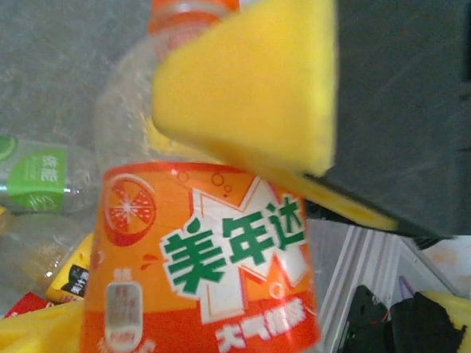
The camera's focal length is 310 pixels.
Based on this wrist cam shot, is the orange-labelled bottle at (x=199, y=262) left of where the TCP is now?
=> yes
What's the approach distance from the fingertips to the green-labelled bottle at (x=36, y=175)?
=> It's 6.8 inches.
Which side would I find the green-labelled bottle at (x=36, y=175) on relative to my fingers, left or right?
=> That's left.
